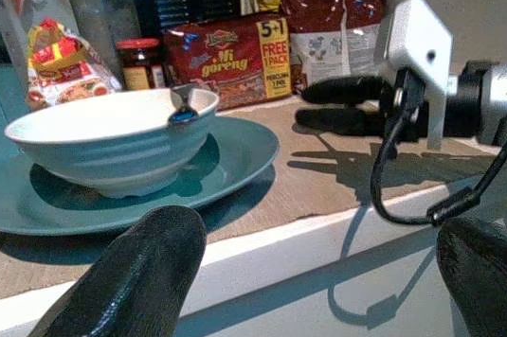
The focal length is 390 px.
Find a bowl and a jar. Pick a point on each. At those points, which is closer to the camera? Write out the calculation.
Bowl: at (113, 143), depth ≈ 25.3 cm
Jar: at (140, 53), depth ≈ 57.3 cm
Compare the depths: 25.3 < 57.3
Closer to the camera: bowl
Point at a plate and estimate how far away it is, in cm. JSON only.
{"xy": [27, 200], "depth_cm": 29.7}
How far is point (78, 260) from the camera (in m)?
0.252
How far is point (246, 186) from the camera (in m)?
0.333
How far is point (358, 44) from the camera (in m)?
0.636
